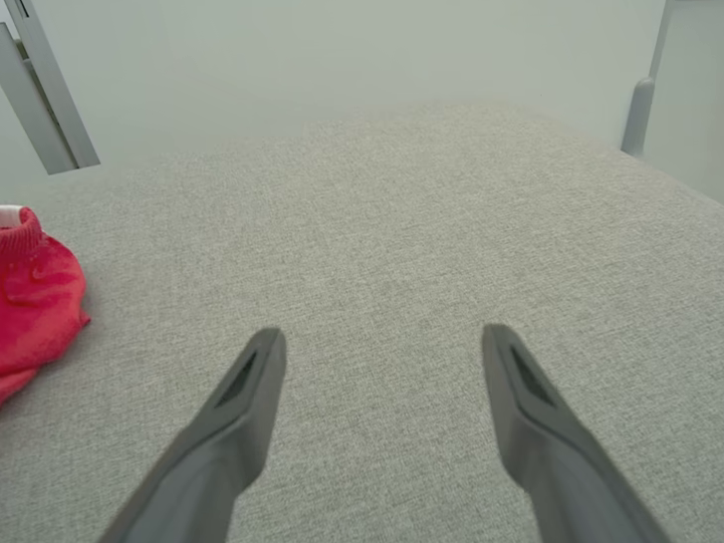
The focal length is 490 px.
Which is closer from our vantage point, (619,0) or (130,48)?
(130,48)

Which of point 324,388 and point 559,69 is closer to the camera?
point 324,388

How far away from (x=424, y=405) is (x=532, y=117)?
0.373 meters

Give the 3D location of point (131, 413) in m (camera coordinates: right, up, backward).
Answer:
(-0.100, -0.062, -0.210)

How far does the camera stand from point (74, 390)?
22.0 cm

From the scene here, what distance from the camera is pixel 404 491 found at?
18.2cm

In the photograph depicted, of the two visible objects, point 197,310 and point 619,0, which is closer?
point 197,310

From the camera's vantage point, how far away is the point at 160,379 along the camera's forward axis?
0.223 meters

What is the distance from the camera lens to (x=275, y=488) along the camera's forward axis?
184mm

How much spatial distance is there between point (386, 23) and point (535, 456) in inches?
31.33

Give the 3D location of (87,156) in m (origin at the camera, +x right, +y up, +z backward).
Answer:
(-0.410, 0.170, -0.743)

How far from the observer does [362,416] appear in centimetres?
20.5

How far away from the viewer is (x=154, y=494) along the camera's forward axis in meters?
0.066

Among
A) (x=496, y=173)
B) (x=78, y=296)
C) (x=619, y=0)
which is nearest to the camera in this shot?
(x=78, y=296)

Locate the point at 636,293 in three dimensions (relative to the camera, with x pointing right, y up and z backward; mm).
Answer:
(144, -12, -257)

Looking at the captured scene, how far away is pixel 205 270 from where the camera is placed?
0.932ft

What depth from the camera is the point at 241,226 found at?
0.321m

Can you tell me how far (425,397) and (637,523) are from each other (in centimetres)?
15.2

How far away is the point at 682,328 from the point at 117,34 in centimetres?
73.7

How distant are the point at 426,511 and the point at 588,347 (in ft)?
0.366

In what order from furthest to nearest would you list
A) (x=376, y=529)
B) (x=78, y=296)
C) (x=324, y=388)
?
(x=78, y=296) > (x=324, y=388) > (x=376, y=529)

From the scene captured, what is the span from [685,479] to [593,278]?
0.112m

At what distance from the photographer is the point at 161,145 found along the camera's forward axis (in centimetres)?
76.3
